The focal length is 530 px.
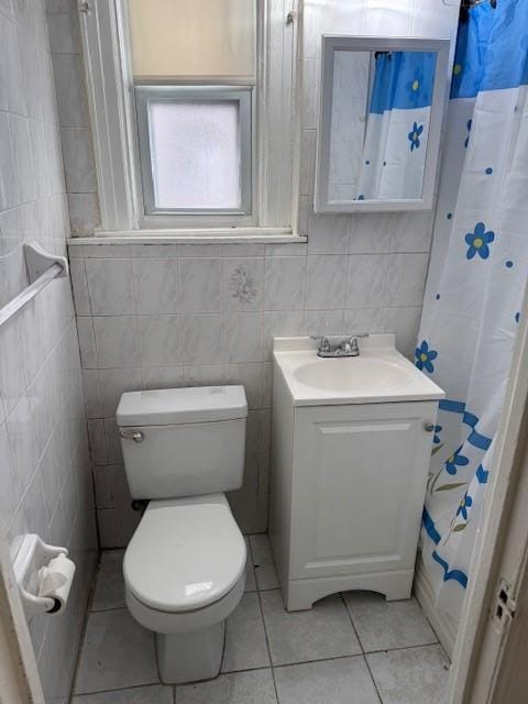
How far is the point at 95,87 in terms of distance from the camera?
65.3 inches

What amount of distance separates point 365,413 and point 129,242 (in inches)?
37.9

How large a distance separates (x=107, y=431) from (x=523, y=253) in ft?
5.02

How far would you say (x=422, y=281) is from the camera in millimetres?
1973

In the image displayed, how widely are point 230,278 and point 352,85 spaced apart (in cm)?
73

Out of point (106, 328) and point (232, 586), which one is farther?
point (106, 328)

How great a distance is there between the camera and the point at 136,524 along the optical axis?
2.15 metres

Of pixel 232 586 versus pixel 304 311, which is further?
pixel 304 311

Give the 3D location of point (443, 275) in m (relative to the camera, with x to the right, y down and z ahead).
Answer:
(0.61, -0.26, 1.80)

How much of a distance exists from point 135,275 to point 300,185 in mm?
643

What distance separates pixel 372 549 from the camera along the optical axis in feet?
6.06

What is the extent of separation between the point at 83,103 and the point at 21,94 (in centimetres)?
38

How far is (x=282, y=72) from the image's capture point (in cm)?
173

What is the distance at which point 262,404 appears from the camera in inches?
81.1

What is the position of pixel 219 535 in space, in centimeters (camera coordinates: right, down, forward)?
(-14, 57, 165)

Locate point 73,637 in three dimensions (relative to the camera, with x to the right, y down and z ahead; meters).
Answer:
(-0.60, 0.89, 1.66)

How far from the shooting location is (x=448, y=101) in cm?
176

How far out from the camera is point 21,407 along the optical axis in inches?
47.9

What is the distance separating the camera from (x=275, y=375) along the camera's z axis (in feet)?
6.42

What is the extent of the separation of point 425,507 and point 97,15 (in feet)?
6.30
